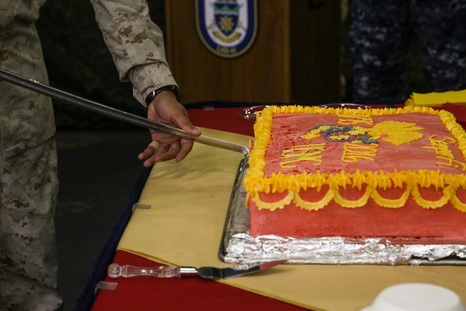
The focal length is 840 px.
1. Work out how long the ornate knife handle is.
0.14 m
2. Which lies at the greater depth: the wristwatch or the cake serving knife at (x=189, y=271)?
the wristwatch
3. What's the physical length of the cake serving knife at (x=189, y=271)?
0.27 m
